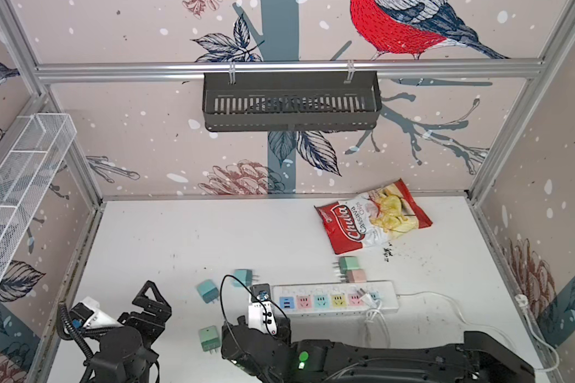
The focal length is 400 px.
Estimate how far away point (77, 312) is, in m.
0.637
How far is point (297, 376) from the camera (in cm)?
56.9
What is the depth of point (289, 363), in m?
0.612
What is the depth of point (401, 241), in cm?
111.6
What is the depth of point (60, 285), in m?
1.103
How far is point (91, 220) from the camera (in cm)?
125.5
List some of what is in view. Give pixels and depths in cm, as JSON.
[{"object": "red cassava chips bag", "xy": [376, 216], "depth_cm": 110.5}]
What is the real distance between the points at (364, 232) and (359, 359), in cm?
62.1
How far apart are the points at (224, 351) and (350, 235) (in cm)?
60.3
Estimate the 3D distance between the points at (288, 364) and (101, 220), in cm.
82.1
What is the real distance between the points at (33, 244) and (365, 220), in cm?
86.1
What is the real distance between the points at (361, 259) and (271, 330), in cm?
46.3
